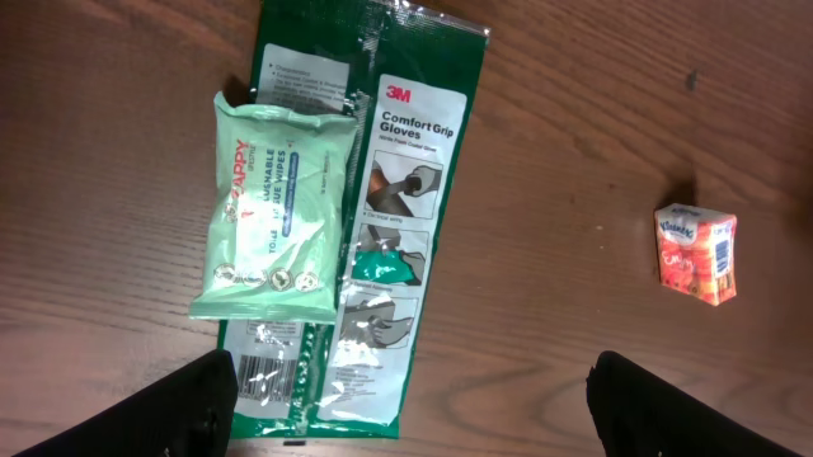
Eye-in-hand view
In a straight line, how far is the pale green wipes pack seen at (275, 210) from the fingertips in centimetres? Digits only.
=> 16.1
